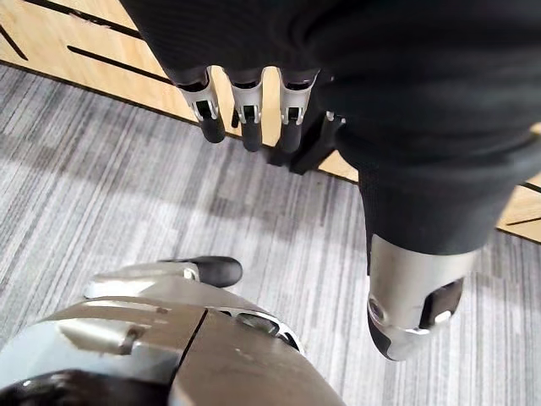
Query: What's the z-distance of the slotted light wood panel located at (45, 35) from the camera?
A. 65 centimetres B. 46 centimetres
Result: B
